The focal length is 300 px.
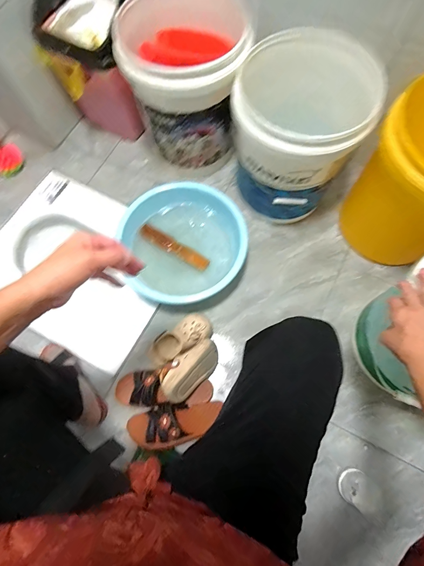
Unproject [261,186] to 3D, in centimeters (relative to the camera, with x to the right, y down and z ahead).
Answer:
(12.2, -23.7, 74.3)

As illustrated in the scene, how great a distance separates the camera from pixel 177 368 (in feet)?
2.207

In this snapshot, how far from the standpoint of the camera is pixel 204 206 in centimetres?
83.1

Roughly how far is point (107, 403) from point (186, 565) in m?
0.584

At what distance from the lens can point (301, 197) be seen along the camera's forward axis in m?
0.746

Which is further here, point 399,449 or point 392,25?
point 399,449

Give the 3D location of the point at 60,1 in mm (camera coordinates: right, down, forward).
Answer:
(-398, -738, 793)

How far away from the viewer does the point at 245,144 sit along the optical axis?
670 mm

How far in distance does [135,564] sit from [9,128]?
1.226 meters

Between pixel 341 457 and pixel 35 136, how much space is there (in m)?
1.363

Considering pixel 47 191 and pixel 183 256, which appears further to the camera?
pixel 47 191

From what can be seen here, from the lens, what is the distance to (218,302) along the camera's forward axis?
0.826 meters

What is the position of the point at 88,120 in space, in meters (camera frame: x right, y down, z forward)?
(-0.421, -0.551, 1.026)

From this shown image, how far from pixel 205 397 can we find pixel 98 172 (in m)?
0.763

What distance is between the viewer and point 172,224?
0.898 metres

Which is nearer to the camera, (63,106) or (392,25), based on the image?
(392,25)

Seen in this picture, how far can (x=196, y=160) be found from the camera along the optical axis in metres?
0.870

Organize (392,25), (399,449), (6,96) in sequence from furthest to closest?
1. (6,96)
2. (399,449)
3. (392,25)

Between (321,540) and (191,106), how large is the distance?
98.3 cm

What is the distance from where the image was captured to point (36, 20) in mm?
781

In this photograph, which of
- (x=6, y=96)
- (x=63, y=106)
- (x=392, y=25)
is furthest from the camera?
(x=63, y=106)

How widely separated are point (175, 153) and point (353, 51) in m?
0.473

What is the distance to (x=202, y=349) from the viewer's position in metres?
0.697
